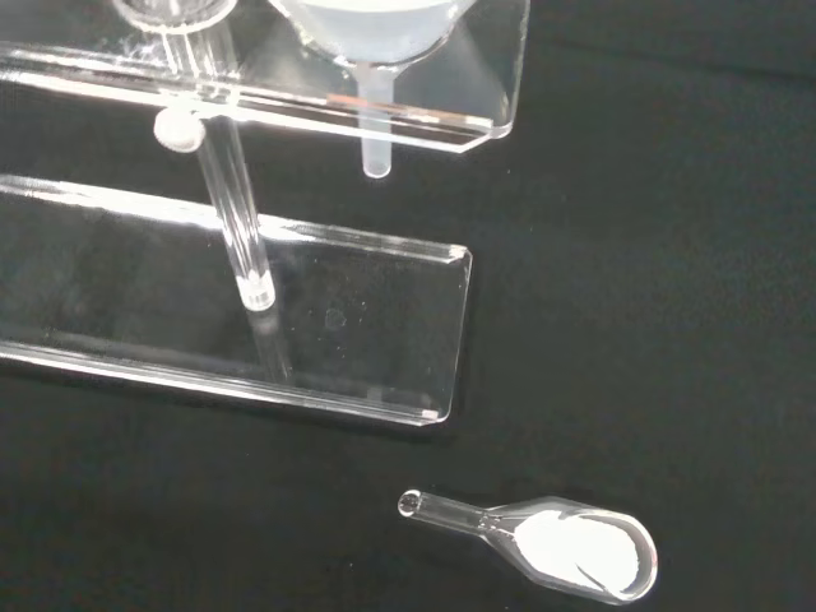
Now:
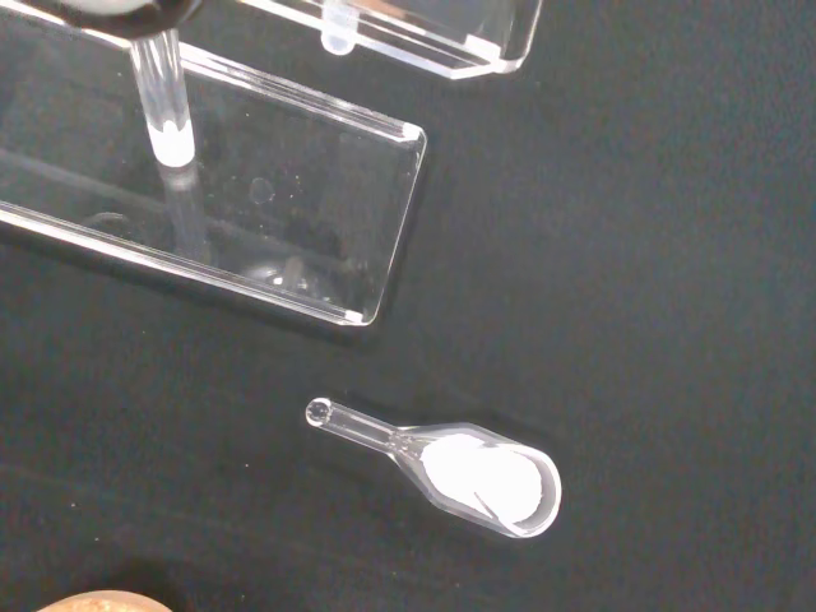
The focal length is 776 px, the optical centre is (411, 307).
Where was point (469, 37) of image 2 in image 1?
[468, 118]
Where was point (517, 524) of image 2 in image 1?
[623, 591]
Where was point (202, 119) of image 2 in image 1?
[279, 268]
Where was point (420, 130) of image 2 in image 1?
[464, 249]
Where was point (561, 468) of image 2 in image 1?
[651, 530]
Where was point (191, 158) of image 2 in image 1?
[273, 301]
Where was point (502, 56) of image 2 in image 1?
[495, 125]
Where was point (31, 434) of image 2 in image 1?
[156, 556]
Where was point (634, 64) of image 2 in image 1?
[646, 167]
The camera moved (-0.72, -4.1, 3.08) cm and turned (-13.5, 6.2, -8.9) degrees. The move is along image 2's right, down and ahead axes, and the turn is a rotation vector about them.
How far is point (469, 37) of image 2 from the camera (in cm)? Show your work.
In image 1: (468, 118)
Lens distortion: small
Without the rotation = (468, 118) rotated by (13.5, -6.2, 8.9) degrees = (431, -84)
Parallax in y = -84 − 37 = -121 px
Pixels from centre = -84 − 307 = -391 px
Depth = (focal length × move down − pixels from centre × move ahead) / parallax = (776 × (-4.1) − (-391) × 3.08) / (-121) = (-3181.6 − (-1204.28)) / (-121) = -1977.32 / (-121) = 16.3 cm
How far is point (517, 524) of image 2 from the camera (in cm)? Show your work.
In image 1: (623, 591)
Lens distortion: small
Without the rotation = (623, 591) rotated by (13.5, -6.2, 8.9) degrees = (497, 414)
Parallax in y = 414 − 524 = -110 px
Pixels from centre = 414 − 307 = 107 px
Depth = (focal length × move down − pixels from centre × move ahead) / parallax = (776 × (-4.1) − 107 × 3.08) / (-110) = (-3181.6 − 329.56) / (-110) = -3511.16 / (-110) = 31.9 cm
